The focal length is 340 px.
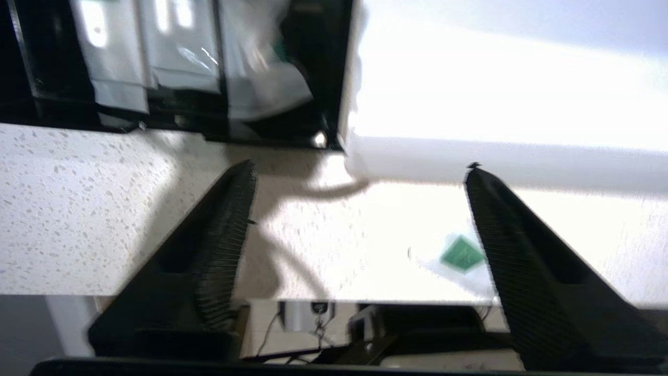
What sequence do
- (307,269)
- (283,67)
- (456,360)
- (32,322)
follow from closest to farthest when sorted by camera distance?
(283,67) → (307,269) → (456,360) → (32,322)

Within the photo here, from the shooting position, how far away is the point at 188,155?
264 mm

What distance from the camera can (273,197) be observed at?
283 mm

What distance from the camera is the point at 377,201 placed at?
291mm

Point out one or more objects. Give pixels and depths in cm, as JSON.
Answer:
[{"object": "packets", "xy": [178, 47], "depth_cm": 20.6}]

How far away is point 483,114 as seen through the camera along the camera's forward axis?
27.1 cm

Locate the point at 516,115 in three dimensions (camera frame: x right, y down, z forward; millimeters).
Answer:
(145, -61, 273)

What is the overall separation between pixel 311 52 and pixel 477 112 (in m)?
0.142

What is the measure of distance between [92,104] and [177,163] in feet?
0.218

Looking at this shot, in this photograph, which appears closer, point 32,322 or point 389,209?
point 389,209

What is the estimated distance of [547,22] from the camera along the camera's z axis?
9.79 inches

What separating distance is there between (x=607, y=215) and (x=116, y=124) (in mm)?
400

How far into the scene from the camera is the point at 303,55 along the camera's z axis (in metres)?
0.210

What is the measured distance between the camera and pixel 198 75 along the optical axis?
0.214 metres

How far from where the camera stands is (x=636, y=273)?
34.0cm

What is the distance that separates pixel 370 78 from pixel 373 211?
11.0 cm

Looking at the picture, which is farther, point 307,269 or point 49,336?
point 49,336

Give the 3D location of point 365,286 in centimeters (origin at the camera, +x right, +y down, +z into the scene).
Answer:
(2.8, 9.2, 32.9)
